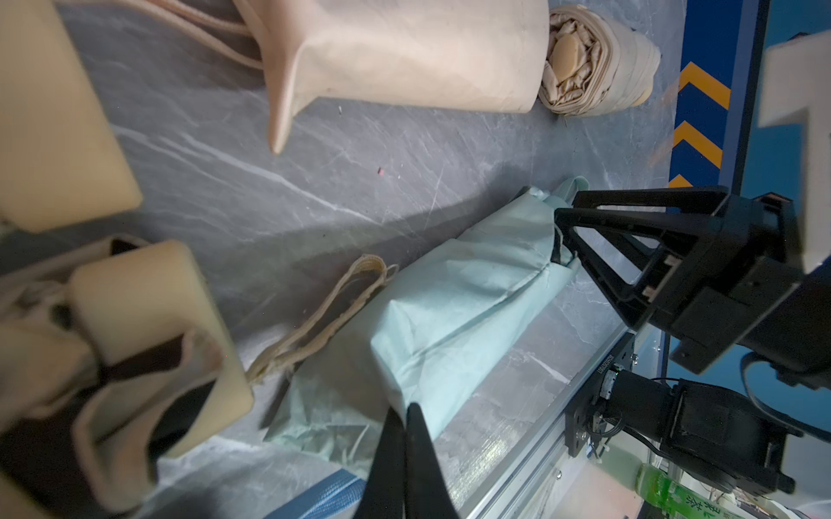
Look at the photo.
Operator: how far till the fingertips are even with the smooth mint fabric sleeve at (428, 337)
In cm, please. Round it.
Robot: 3 cm or so.
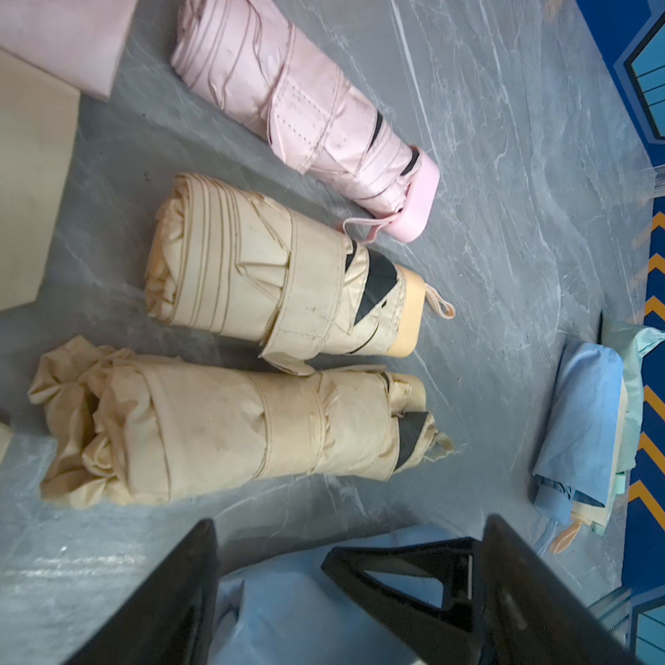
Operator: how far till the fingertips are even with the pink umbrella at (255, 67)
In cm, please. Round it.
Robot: 12 cm or so.
